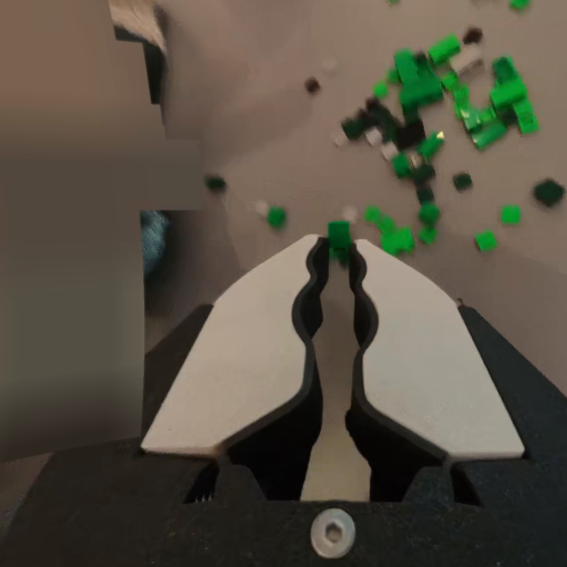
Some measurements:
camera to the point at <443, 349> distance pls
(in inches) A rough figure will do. Estimated at 3 in.
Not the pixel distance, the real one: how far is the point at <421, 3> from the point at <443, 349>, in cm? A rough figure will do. Roughly 25 cm.
